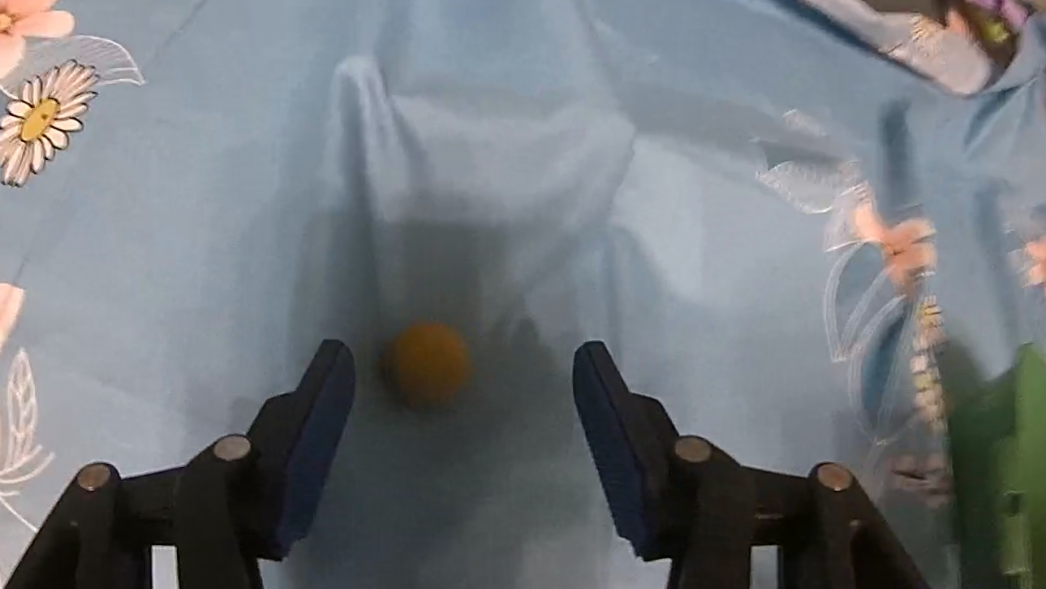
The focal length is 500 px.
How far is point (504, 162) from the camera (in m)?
0.182
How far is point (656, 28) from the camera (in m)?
0.319
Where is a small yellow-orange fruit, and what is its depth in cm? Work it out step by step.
Pixel: (427, 361)
Edges: (396, 395), (458, 333)
Size in the image = √((458 − 396)² + (395 − 333)²) = 88 px
True size ≈ 2.6 cm
Distance from the camera = focal length × true size / size in the image = 500 × 2.6 / 88 = 14.8 cm
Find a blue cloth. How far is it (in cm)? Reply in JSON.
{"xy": [399, 45], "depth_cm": 20.5}
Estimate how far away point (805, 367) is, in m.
0.191
